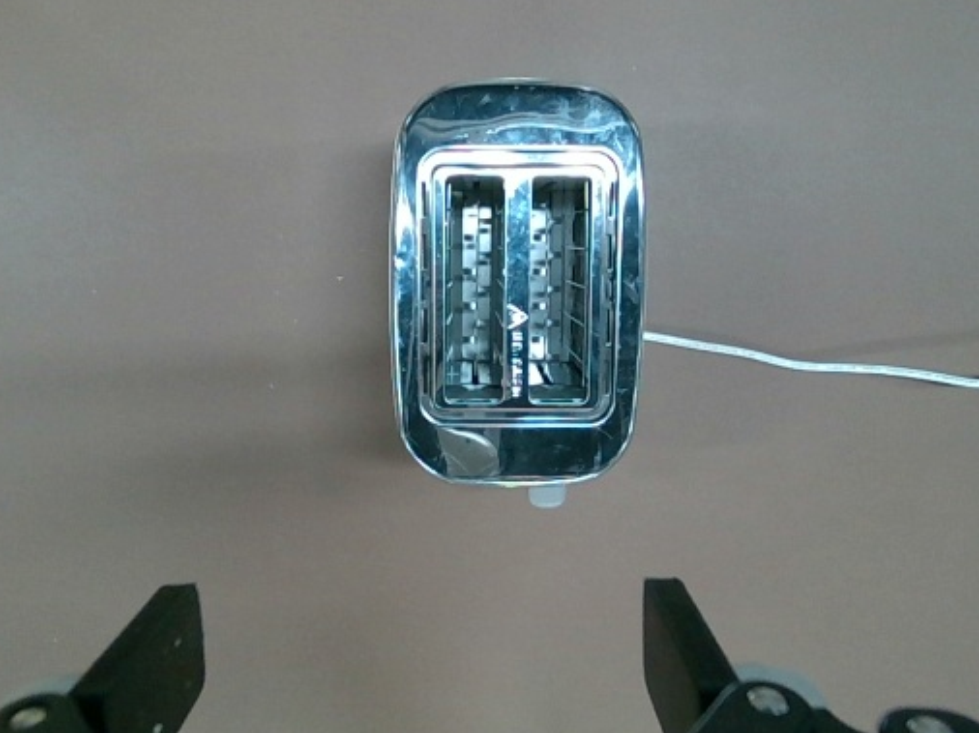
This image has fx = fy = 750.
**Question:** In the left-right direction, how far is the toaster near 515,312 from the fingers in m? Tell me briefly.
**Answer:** Should be 0.039m to the right.

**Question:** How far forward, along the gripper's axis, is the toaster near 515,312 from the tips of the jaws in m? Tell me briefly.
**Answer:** 0.297m from the fingertips.

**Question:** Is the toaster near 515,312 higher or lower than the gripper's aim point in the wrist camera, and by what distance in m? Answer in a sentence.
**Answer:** Moving 0.032m up aligns it.

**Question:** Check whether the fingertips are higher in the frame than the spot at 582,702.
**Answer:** Yes.

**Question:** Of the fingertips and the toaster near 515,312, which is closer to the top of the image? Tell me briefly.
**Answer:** The toaster near 515,312 is closer to the top edge than the fingertips.

